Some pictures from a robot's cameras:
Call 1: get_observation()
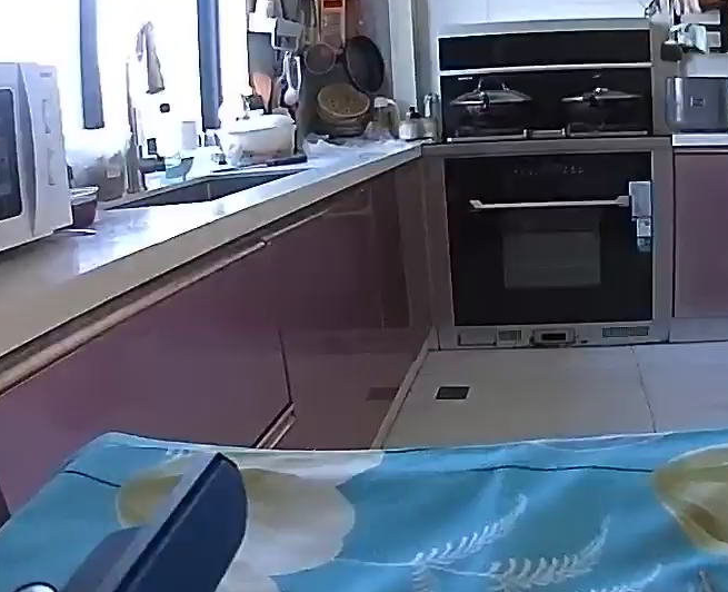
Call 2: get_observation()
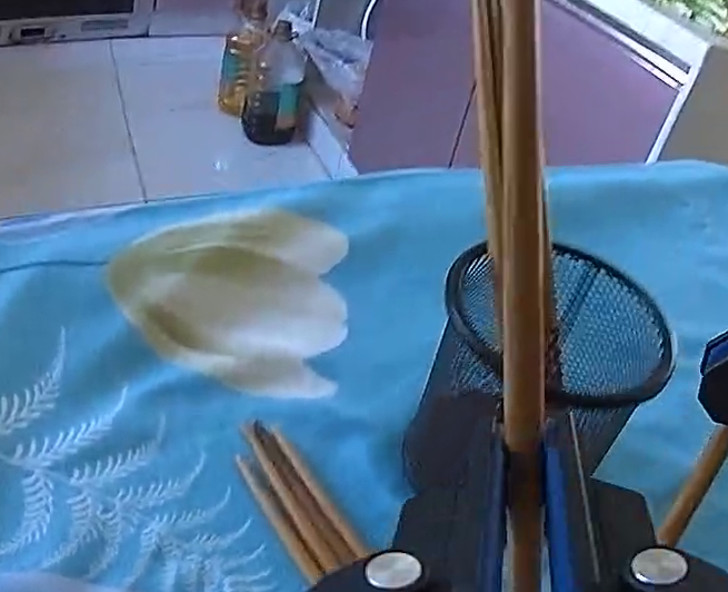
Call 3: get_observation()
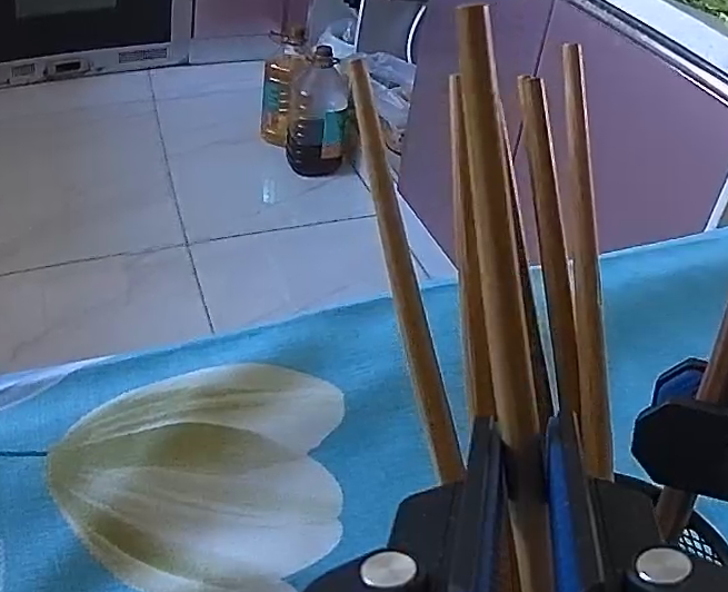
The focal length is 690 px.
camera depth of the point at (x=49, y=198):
163cm
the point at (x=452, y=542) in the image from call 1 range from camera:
33cm
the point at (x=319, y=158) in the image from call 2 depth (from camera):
186cm
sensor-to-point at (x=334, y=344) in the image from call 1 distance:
152cm
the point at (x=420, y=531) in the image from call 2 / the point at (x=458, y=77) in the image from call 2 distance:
120cm
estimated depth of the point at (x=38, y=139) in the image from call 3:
182cm
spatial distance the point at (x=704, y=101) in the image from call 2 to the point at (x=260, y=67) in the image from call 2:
127cm
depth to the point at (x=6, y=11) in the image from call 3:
187cm
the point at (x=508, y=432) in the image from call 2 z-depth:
11cm
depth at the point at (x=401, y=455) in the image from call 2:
29cm
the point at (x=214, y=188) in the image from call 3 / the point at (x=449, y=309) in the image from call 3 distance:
148cm
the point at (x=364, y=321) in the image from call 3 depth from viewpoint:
34cm
